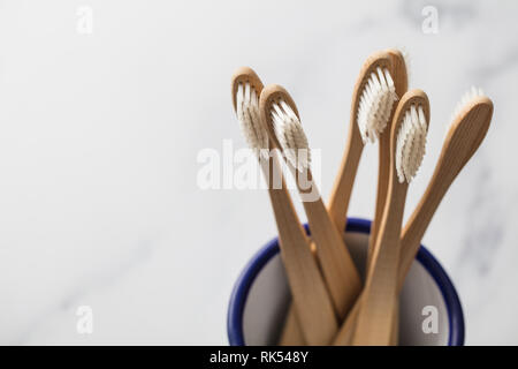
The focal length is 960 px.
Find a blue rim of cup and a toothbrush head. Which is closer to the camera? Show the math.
Blue rim of cup: pixel (351, 227), depth ≈ 35.1 cm
Toothbrush head: pixel (410, 134), depth ≈ 29.5 cm
Comparison: 29.5 < 35.1
Answer: toothbrush head
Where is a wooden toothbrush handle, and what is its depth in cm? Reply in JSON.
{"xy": [301, 266], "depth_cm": 33.7}
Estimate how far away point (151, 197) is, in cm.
44.7
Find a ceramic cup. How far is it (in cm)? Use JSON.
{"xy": [416, 296], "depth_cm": 34.9}
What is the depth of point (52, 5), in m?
0.468
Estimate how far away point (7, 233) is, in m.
0.441
